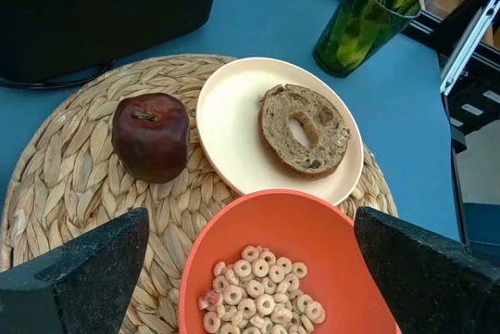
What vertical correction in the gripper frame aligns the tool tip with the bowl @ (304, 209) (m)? 0.049 m down
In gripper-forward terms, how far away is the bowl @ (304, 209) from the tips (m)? About 0.105 m
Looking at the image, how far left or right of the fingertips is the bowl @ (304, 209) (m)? 0.044 m right
